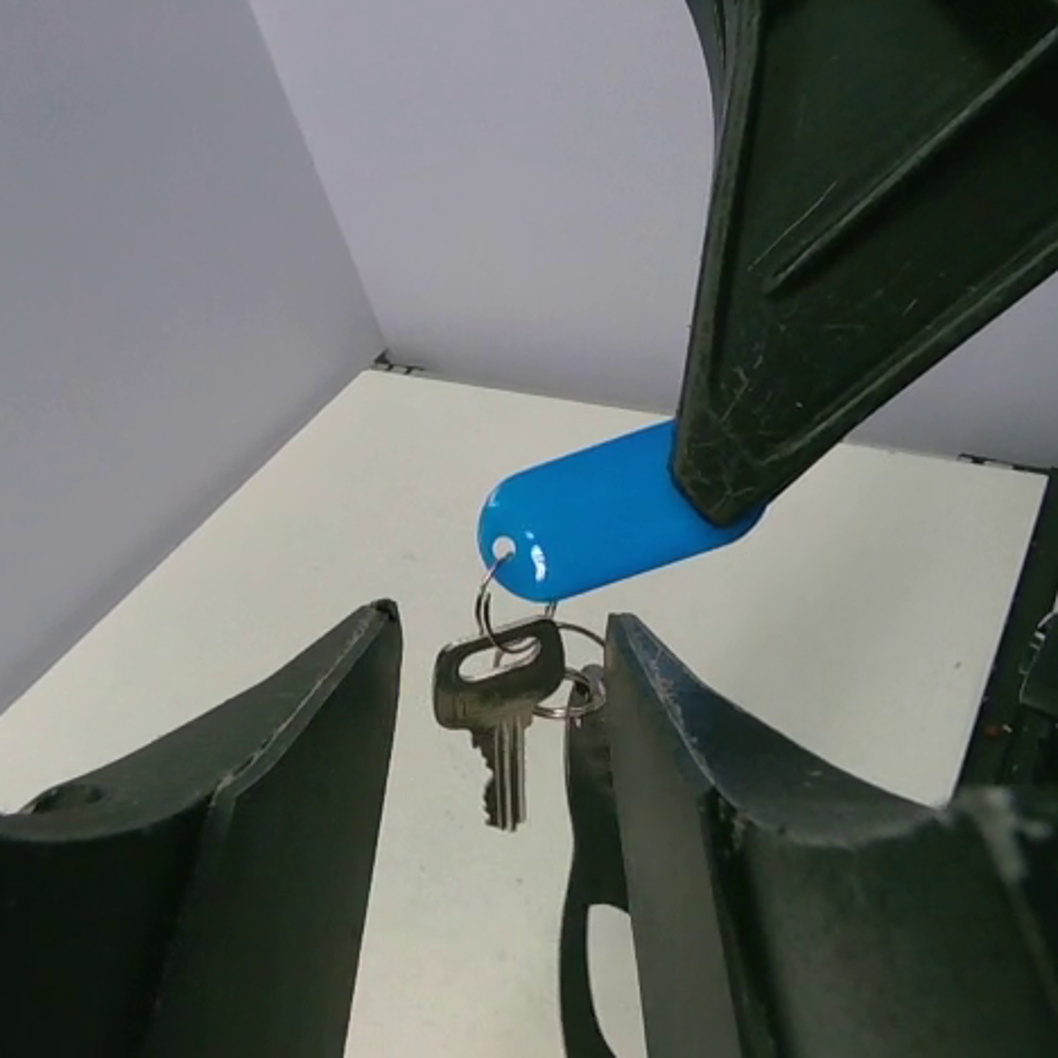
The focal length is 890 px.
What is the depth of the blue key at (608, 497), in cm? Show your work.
Actual size ≈ 2.1 cm
Edge pixels: (592, 448), (634, 572)
Size in the image = sqrt((634 - 592)^2 + (572 - 448)^2) = 131 px
Distance from the camera = focal length * actual size / size in the image = 890 * 2.1 / 131 = 14.3 cm
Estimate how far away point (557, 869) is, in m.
0.530
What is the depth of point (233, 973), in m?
0.071
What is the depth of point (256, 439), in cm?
93.2
